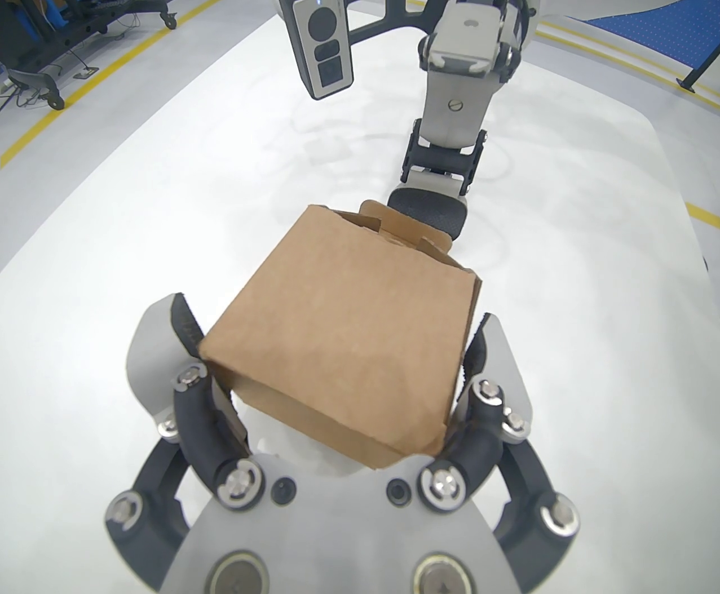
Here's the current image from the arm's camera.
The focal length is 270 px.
Query: From where the camera stands, is point (151, 72) or point (147, 563) closer? Reply in plain English.
Result: Depth-wise, of point (151, 72) and point (147, 563), the nearer is point (147, 563).
Query: Tell me how far into the scene point (171, 537) sits, measured from the camera. (in cm) Reply in plain English.
Result: Relative to the camera, point (171, 537) sits at a depth of 5.4 cm.
Query: Which is nearer to the camera, would you say: point (413, 342) or point (140, 496)? Reply in plain English.
Result: Comparing point (413, 342) with point (140, 496), the nearer to the camera is point (140, 496).
